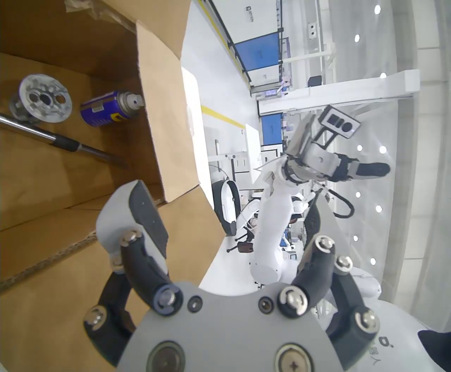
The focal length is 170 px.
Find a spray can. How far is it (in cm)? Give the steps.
Position in the image: (103, 112)
Endpoints: (108, 93), (116, 121)
Apparent size = √((116 - 108)² + (121 - 93)²) = 29 px
Real size ≈ 4.1 cm
Distance = focal length × real size / apparent size = 170 × 4.1 / 29 = 24.0 cm
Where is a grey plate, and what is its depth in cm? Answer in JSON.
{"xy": [229, 327], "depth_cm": 5.3}
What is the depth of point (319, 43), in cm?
473.2
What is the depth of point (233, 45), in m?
3.382
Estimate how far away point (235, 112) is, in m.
3.693
